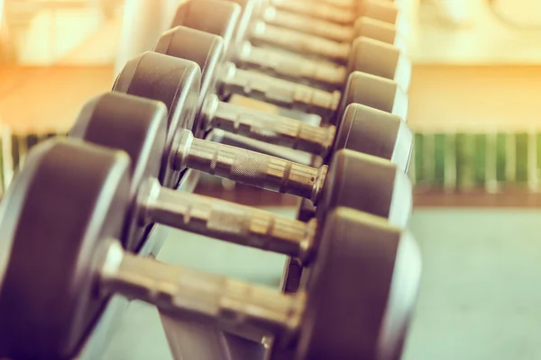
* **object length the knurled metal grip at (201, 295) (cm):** 13.4
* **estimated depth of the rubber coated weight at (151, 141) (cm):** 59.9
